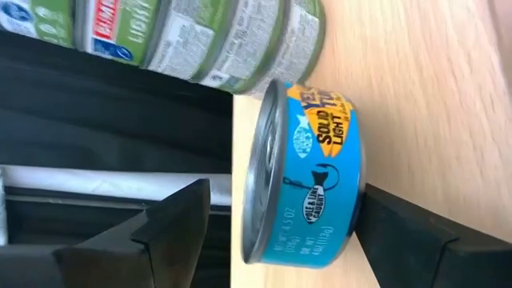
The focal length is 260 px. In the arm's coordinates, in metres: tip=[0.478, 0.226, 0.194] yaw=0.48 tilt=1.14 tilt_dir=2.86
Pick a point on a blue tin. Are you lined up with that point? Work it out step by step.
Blue tin: pixel (308, 171)
Where the gripper would land if lowered vertically: (281, 191)
Gap right in the image: about 0.023 m
Gap up in the image: about 0.004 m
Image right, in the arm's axes = (cos(yaw), sin(yaw)) = (cos(0.48), sin(0.48)) = (0.887, 0.462)
Image up, in the arm's axes = (-sin(yaw), cos(yaw)) = (-0.462, 0.887)
Move = gap right * image right + gap up * image up = 0.023 * (0.887, 0.462) + 0.004 * (-0.462, 0.887) = (0.019, 0.014) m
Goal = tip + move = (0.478, 0.226) + (0.019, 0.014) = (0.497, 0.240) m
Length of the move = sqrt(0.019^2 + 0.014^2) = 0.024 m
Lined up (within 0.02 m)? 0.024 >= 0.02, so no
